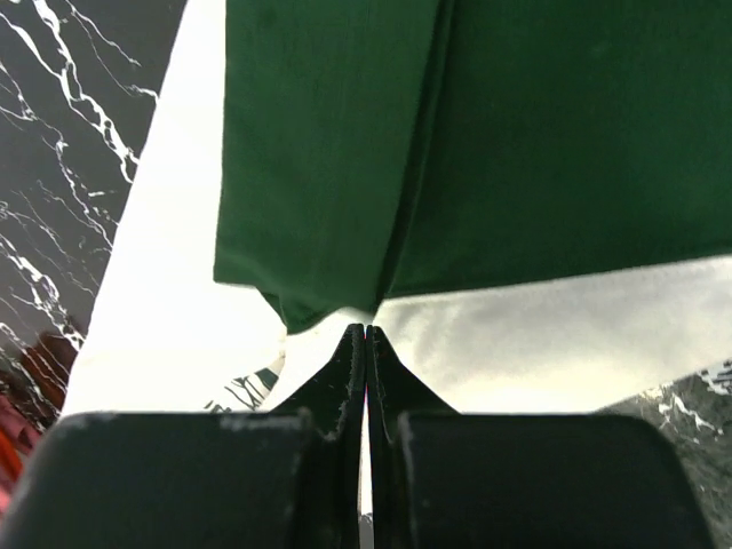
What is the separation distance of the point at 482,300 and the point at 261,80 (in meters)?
0.12

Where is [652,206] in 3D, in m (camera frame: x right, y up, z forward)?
(0.083, 0.021, 0.130)

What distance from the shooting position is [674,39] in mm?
113

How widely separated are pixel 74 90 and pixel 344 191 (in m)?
0.19

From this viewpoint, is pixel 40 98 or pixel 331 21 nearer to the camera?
pixel 331 21

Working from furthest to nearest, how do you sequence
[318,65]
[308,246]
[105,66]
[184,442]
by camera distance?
[105,66] > [308,246] > [318,65] > [184,442]

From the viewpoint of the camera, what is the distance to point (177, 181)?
229 millimetres

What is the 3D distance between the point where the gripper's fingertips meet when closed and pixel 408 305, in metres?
0.04

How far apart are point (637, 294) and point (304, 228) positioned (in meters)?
0.12

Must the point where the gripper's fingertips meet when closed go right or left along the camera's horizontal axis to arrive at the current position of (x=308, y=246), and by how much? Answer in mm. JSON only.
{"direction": "left", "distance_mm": 24}

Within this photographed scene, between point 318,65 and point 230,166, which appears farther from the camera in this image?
point 230,166

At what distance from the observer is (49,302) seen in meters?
0.38

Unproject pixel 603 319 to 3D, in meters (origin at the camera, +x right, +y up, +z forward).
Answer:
(0.078, -0.013, 0.149)

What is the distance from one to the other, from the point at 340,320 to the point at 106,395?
0.30 metres

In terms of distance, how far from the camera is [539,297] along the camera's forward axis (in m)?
0.16

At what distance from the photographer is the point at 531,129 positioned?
0.447 ft

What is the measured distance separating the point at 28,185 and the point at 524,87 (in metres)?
0.34

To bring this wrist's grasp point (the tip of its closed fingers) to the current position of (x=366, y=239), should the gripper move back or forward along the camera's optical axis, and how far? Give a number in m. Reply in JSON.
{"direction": "forward", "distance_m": 0.022}

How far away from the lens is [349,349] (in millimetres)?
120

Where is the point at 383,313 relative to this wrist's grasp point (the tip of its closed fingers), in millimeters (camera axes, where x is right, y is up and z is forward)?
(7, 5, 35)

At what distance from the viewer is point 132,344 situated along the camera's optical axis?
0.33 metres

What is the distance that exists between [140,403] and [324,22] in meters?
0.34

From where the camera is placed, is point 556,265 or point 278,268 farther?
point 278,268

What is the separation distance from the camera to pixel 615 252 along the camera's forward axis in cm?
14.0

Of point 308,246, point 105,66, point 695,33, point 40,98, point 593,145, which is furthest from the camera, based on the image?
point 40,98

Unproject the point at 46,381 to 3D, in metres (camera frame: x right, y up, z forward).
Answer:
(-0.338, -0.106, 0.461)

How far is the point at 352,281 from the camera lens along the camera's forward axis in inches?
7.13
